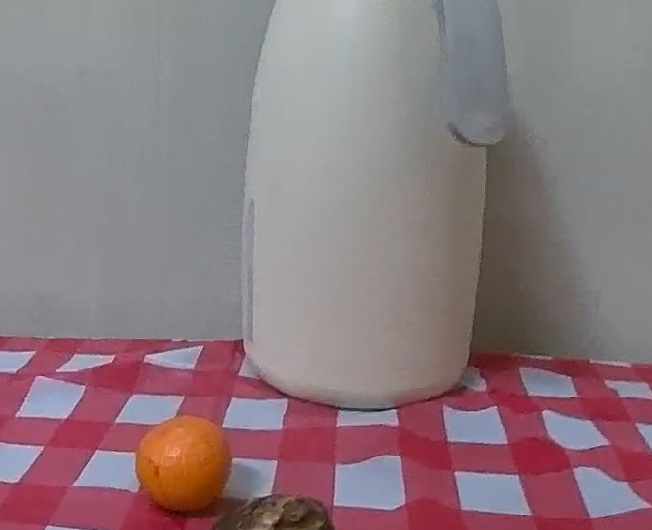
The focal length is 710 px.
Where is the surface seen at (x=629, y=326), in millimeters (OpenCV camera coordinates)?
(219, 36, 491)

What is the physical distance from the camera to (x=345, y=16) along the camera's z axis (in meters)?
0.326

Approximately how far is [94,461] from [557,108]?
1.183 feet

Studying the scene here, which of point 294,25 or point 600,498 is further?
point 294,25

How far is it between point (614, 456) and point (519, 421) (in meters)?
0.054

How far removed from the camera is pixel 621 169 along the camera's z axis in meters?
0.468

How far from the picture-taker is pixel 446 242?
14.00 inches

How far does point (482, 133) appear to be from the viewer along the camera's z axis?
11.39 inches

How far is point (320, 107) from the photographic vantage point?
0.335m

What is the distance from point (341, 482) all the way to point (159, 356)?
0.515ft

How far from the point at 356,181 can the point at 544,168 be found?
0.190 m

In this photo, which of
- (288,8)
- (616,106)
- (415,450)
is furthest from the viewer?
(616,106)

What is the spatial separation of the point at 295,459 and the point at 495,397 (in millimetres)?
131

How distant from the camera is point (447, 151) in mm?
341

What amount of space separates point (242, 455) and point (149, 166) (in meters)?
0.240

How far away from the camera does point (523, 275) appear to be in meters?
0.488

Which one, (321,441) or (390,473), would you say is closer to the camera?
(390,473)

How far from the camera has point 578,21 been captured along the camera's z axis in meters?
0.448

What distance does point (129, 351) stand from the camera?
42.8cm

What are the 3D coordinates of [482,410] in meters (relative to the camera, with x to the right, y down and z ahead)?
(0.082, 0.074, 0.365)

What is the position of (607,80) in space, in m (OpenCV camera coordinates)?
(0.189, -0.133, 0.456)

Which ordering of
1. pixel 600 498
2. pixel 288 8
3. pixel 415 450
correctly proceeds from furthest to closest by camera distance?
pixel 288 8 > pixel 415 450 > pixel 600 498

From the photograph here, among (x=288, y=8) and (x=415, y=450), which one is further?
(x=288, y=8)
